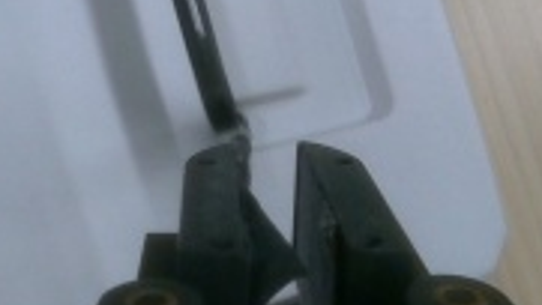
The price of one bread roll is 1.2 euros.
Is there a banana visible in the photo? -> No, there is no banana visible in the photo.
When you look at this picture and think about how far things are from the camera, which would you say is nearer, the surface at (229, 19) or the surface at (513, 180)? -> surface at (229, 19)
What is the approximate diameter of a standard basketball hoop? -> A standard basketball hoop is approximately 45 centimetres (18 inches) in diameter.
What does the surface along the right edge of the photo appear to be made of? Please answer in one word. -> Wood
The spot seen at (25, 19) and the surface at (253, 100): which is further from the camera? -> surface at (253, 100)
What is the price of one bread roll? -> The price of one bread roll is 1.2 euros.
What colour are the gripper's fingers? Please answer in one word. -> Black
how much further is the surface at (501, 252) than the surface at (271, 112) from the cam
Use inches. Just the number. -> 1.4
